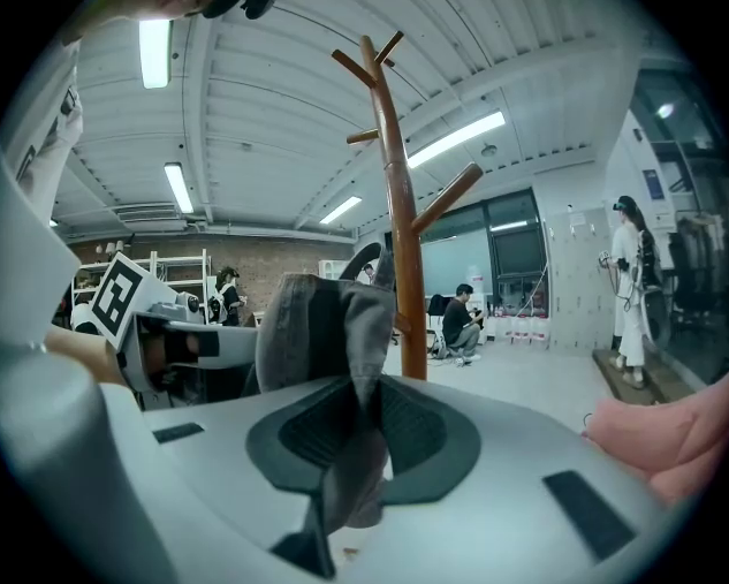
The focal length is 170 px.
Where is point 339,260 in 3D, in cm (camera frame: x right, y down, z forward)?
(-70.6, -86.6, 474.4)

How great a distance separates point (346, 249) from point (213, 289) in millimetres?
3417

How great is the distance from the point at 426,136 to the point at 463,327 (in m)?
2.403

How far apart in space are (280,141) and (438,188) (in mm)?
2640

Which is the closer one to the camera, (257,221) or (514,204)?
(514,204)

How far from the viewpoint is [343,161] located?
2036 mm

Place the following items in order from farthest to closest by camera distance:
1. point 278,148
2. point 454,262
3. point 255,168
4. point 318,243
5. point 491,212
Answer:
1. point 318,243
2. point 454,262
3. point 491,212
4. point 255,168
5. point 278,148

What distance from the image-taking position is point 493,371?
61.00 inches

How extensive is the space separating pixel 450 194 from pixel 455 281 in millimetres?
3524

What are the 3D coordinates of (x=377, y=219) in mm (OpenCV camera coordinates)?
(315, -1818, 4134)

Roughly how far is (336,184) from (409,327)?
2737mm

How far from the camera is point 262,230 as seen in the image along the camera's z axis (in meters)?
3.288

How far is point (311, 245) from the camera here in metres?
4.271

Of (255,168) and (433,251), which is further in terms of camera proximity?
(433,251)

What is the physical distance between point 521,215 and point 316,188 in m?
3.496

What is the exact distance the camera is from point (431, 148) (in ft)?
4.550

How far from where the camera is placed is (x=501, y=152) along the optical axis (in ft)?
5.349

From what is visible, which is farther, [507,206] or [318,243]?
[318,243]

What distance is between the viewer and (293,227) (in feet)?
12.584

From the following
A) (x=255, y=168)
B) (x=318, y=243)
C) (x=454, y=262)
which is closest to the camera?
(x=255, y=168)

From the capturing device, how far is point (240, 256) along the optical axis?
3.241 m

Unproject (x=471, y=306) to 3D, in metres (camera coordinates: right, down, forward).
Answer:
(1.694, 0.241, 2.481)

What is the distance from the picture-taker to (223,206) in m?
2.541
